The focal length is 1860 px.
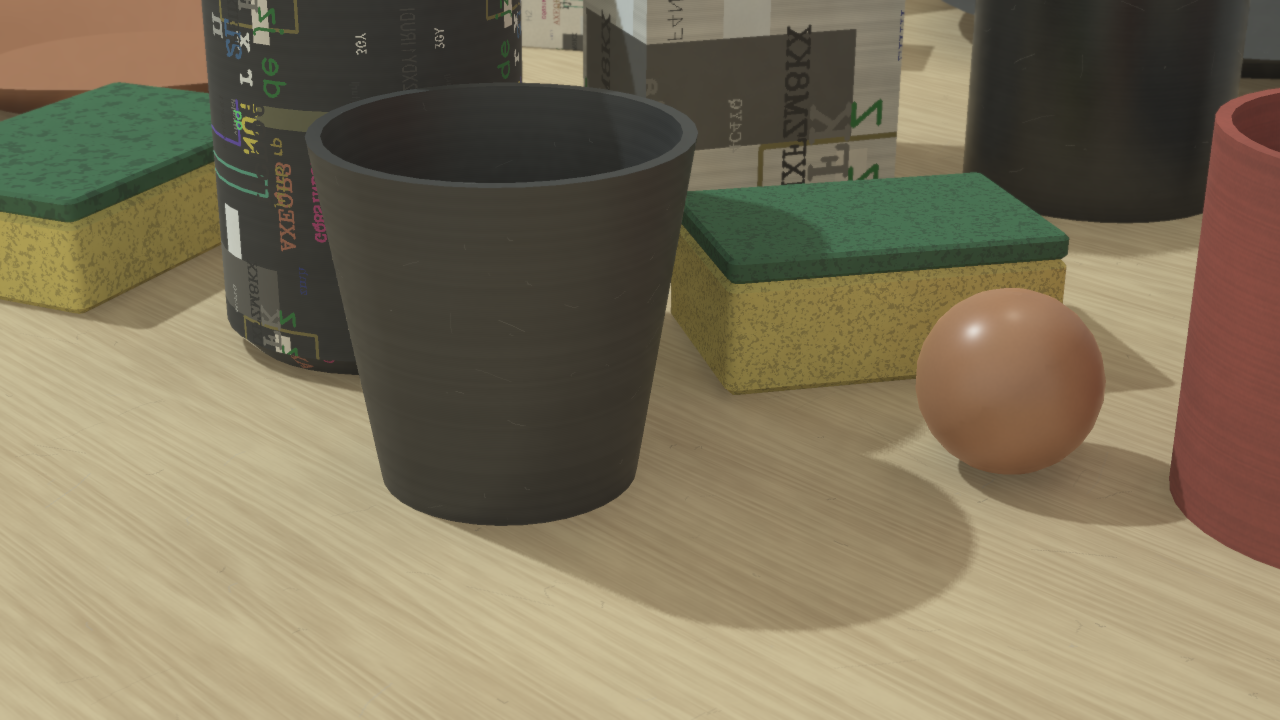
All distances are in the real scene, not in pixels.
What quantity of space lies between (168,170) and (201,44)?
0.265 metres

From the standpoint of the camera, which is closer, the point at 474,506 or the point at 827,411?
the point at 474,506

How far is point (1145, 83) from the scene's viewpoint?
1.794ft

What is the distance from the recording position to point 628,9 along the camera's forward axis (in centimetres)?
56.2

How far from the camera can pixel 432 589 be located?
35.4 cm

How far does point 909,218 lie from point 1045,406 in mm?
89

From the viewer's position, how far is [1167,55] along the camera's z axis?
54.4 centimetres

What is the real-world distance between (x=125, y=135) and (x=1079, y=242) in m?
0.277

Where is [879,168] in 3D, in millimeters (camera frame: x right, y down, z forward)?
(76, -61, 594)

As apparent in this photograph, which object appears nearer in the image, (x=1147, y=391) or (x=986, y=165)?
(x=1147, y=391)

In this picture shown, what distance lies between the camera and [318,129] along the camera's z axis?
37.4cm

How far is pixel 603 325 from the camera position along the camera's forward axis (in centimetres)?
36.2

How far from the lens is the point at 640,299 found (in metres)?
0.367

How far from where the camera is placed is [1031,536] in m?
0.376

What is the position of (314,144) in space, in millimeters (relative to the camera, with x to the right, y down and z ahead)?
(-64, -42, 364)

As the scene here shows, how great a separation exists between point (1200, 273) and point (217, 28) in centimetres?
22.4

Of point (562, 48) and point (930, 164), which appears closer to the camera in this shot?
point (930, 164)
